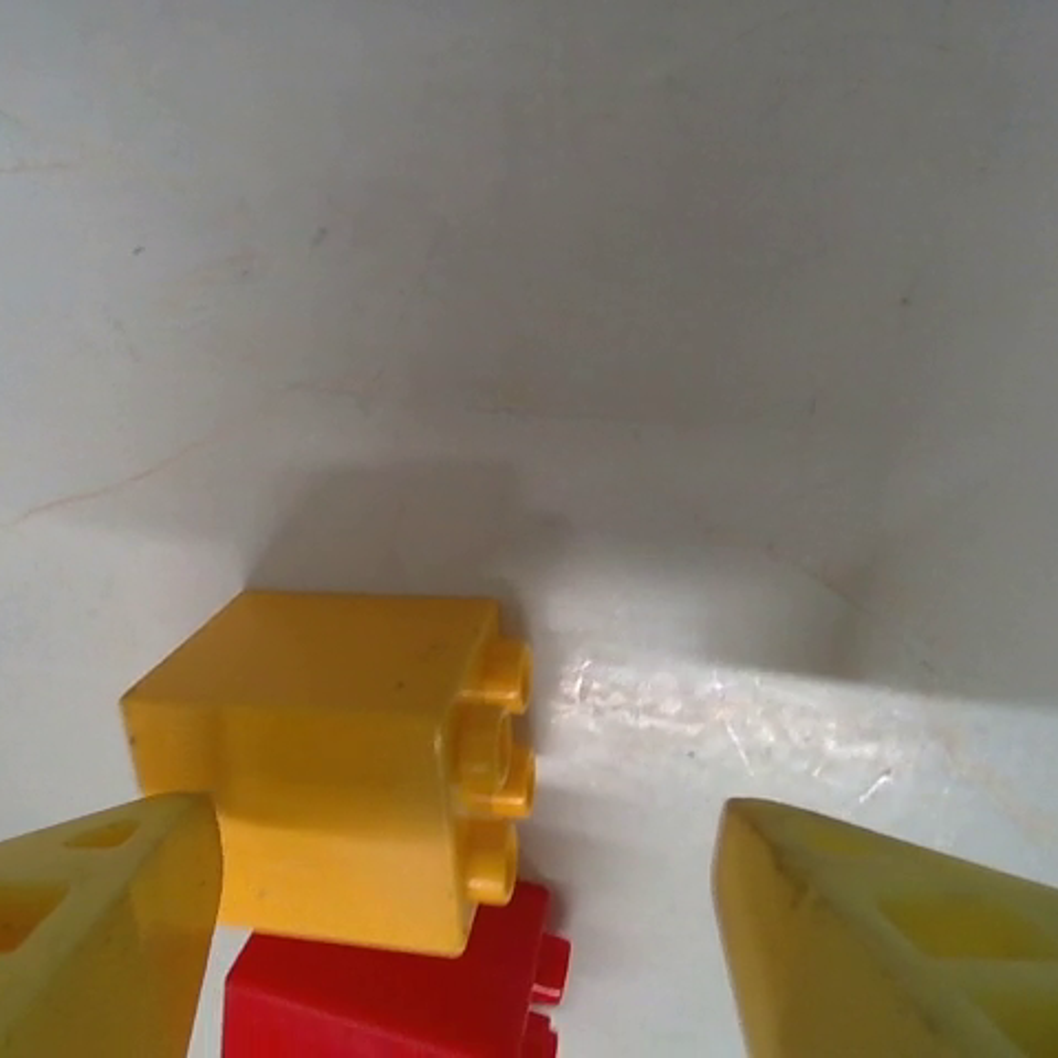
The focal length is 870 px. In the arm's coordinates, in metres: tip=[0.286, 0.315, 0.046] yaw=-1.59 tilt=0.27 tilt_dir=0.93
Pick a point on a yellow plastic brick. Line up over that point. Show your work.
Yellow plastic brick: at (342, 721)
Where the gripper would land: (475, 825)
Error right in the image ≈ -0.014 m
Error up in the image ≈ 0.013 m
Image right, in the arm's axes = (cos(yaw), sin(yaw)) = (cos(-1.59), sin(-1.59)) = (-0.019, -1.000)
Image up, in the arm's axes = (-sin(yaw), cos(yaw)) = (1.000, -0.019)
Move = error right × image right + error up × image up = -0.014 × (-0.019, -1.000) + 0.013 × (1.000, -0.019) = (0.013, 0.014) m
Target = tip + move = (0.286, 0.315) + (0.013, 0.014) = (0.299, 0.329) m
Distance to move = √(0.013² + 0.014²) = 0.019 m
Lined up before moving (within 0.02 m)? 0.019 < 0.02, so yes
